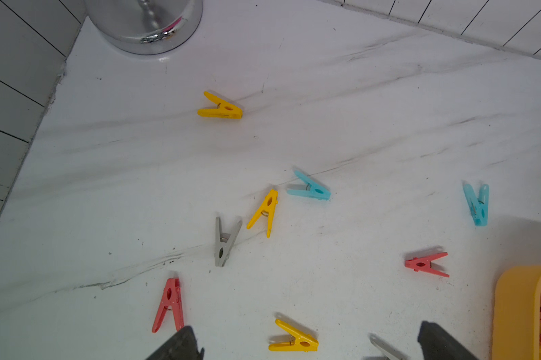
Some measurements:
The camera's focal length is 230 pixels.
The sideways direction that takes the gripper toward the grey clothespin @ x=225, y=239 is left.
Considering only the image's vertical axis, the way the yellow clothespin @ x=302, y=342 lies from the grey clothespin @ x=225, y=239 is down.
